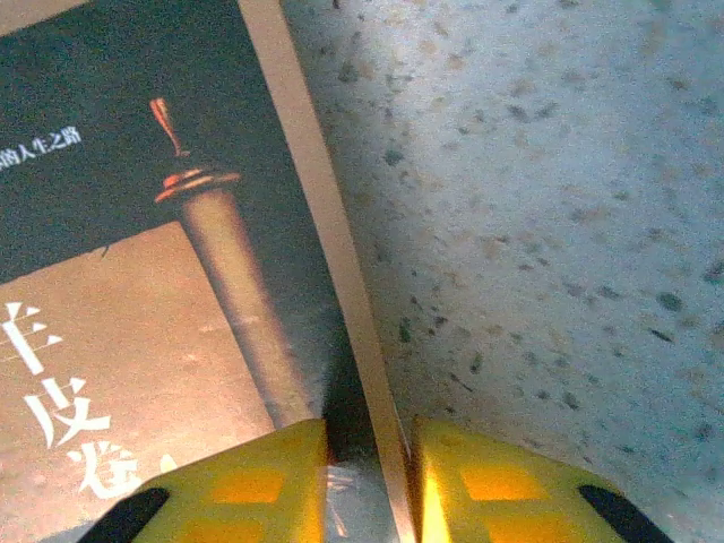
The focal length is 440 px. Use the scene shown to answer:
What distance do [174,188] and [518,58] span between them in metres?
0.064

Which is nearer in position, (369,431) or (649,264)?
(649,264)

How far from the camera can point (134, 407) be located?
0.335 ft

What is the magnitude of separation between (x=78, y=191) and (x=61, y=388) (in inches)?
1.91

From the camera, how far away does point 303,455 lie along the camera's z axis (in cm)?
7.3

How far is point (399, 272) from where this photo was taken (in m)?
0.090

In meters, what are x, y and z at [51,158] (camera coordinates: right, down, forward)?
(-0.061, -0.023, 0.086)

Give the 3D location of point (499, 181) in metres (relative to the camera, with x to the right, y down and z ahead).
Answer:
(0.023, -0.016, 0.074)

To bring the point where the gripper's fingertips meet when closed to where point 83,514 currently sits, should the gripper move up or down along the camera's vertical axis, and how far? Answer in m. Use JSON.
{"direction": "down", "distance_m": 0.028}

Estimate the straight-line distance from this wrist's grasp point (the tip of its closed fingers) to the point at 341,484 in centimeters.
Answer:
1.7

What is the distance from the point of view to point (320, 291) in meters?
0.088

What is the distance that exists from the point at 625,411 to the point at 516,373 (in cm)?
1.8

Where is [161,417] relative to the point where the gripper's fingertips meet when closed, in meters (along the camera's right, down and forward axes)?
(-0.048, -0.002, 0.009)

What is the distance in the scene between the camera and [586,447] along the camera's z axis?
0.263 feet

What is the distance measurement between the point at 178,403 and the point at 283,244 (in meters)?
0.046

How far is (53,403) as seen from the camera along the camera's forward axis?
0.105m

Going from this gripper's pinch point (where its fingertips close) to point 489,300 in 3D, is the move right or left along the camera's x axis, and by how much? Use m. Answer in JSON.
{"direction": "right", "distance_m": 0.022}

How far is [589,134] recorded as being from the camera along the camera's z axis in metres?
0.064

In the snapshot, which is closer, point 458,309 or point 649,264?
point 649,264

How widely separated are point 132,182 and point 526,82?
0.073 m

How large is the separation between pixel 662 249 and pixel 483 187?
28 mm

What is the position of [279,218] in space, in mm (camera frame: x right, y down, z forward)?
(-16, -11, 85)

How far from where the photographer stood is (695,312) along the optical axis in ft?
0.210

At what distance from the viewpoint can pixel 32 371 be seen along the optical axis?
0.337 ft

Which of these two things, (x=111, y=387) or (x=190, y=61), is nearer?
(x=190, y=61)
